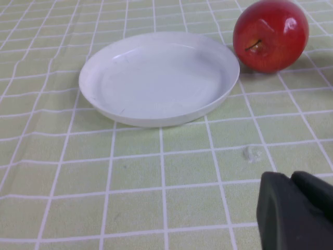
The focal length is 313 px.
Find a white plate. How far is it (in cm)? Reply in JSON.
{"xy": [159, 78], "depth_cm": 39.2}
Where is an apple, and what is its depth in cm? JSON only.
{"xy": [270, 35], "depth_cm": 34.2}
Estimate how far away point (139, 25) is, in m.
0.515
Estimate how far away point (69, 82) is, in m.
0.407
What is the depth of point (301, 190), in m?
0.095
